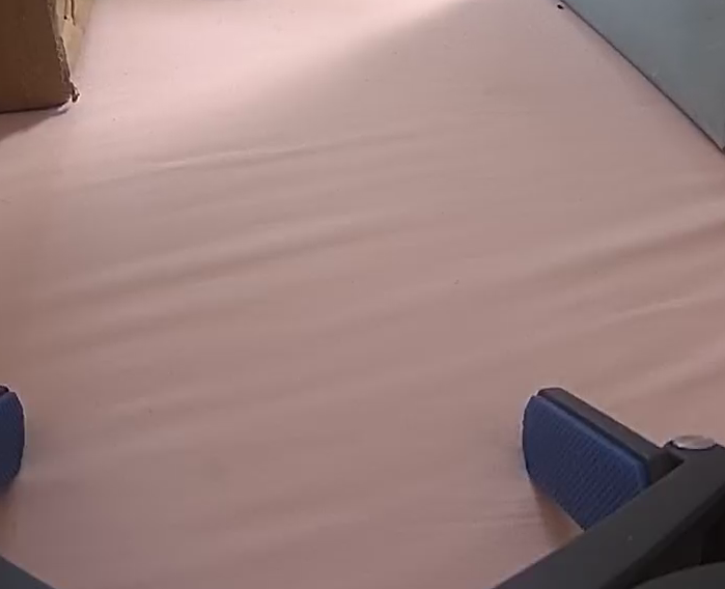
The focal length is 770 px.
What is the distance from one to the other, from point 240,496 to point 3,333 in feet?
0.235

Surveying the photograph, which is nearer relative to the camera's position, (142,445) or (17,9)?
(142,445)

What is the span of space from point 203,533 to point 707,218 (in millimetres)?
174

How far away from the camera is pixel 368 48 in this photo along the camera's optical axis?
28.8 cm

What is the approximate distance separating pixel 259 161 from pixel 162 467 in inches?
4.29

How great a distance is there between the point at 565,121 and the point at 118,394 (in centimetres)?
17.6

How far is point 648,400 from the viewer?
172 millimetres

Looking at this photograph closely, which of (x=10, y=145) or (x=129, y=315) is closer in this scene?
(x=129, y=315)

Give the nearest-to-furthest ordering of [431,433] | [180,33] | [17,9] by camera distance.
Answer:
1. [431,433]
2. [17,9]
3. [180,33]

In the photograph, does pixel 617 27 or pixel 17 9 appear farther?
pixel 617 27

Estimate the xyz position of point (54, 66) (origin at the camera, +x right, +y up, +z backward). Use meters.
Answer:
(-0.100, 0.074, -0.232)

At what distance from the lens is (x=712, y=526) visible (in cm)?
8.8

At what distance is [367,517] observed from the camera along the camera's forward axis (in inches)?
5.75

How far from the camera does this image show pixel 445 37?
0.300 m

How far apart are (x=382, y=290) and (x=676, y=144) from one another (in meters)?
0.133

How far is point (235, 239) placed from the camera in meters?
0.202

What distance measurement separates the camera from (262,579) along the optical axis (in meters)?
0.135

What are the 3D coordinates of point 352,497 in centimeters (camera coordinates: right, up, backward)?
(-0.1, -4.0, -14.9)

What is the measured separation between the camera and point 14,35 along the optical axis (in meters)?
0.219

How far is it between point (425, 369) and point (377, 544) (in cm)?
4.6

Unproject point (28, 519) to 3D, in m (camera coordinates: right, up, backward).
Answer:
(-0.063, -0.045, -0.137)

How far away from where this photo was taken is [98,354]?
0.169 metres

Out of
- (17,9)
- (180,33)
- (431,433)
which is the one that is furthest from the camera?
(180,33)
